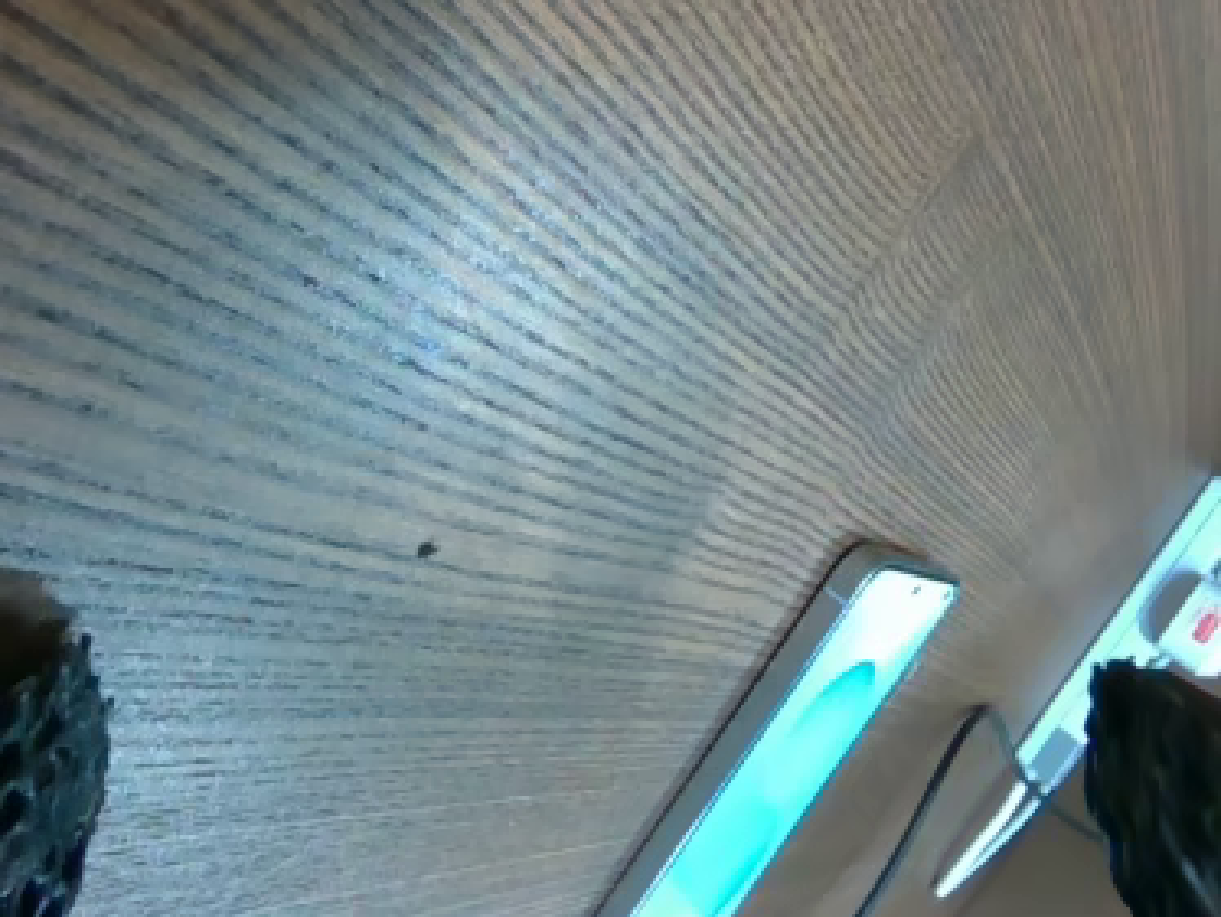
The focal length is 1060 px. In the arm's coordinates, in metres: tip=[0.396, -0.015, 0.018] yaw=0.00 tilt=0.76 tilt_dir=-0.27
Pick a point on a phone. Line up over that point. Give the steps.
Phone: at (834, 673)
Where the gripper would land: (391, 496)
Offset right in the picture ≈ 0.097 m
Offset up in the picture ≈ -0.118 m
Picture right, in the arm's axes = (cos(yaw), sin(yaw)) = (cos(0.00), sin(0.00)) = (1.000, 0.000)
Picture up, in the arm's axes = (-sin(yaw), cos(yaw)) = (0.000, 1.000)
Move = offset right × picture right + offset up × picture up = 0.097 × (1.000, 0.000) + (-0.118) × (0.000, 1.000) = (0.097, -0.118) m
Target = tip + move = (0.396, -0.015) + (0.097, -0.118) = (0.493, -0.133) m
Length of the move = √(0.097² + (-0.118)²) = 0.153 m
Lined up before the move (within 0.02 m)? 0.153 ≥ 0.02, so no
